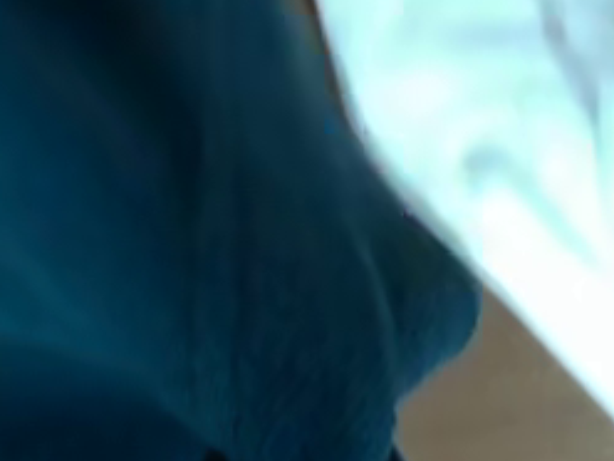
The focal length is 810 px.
Seen from the camera, pixel <439, 63> lies at a depth of 28.2 centimeters.
The z-distance from the camera to pixel <575, 157> is 29.1 centimeters.
A straight line from pixel <592, 16> to pixel <575, 313> would be 11.3 centimeters long.
Of pixel <573, 33> and pixel <355, 437>, the one with the larger depth is pixel <573, 33>.
